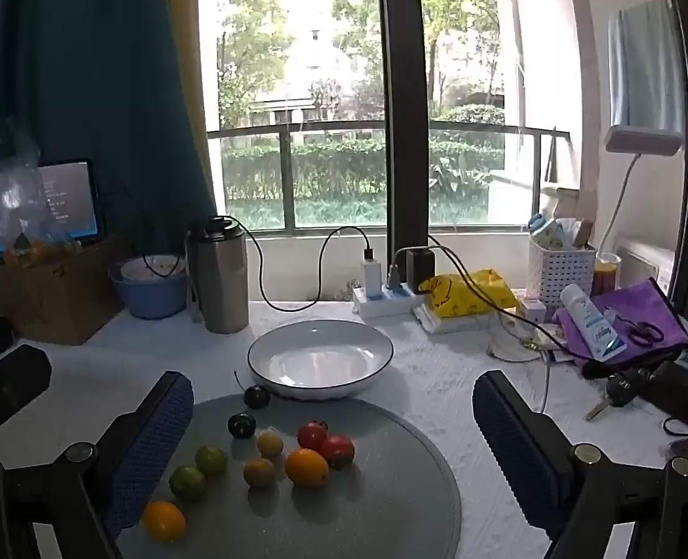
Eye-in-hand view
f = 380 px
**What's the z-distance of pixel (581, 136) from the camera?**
It's 5.9 feet away.

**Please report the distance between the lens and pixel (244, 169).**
I'd estimate 6.8 feet.

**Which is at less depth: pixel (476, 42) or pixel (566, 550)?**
It's pixel (566, 550).

